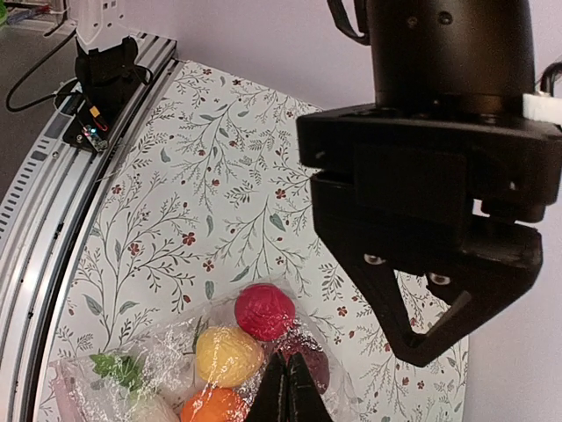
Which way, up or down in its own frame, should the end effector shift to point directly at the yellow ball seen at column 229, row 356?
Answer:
Go down.
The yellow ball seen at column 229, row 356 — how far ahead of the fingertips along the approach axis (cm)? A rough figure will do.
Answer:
13 cm.
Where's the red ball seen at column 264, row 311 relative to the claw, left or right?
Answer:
Hmm, left.
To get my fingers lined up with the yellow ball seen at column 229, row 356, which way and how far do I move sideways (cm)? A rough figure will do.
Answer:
6 cm left.
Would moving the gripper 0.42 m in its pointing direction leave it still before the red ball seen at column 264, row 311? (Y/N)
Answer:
N
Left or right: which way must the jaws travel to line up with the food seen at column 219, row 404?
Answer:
left
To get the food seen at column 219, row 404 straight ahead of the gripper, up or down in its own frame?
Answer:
In the tool frame, the vertical direction toward the food seen at column 219, row 404 is down.
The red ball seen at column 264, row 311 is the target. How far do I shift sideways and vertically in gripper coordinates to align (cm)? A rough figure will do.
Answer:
The gripper should go 2 cm left and 16 cm down.
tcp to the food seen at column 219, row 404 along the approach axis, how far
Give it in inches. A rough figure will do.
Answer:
4 in more.
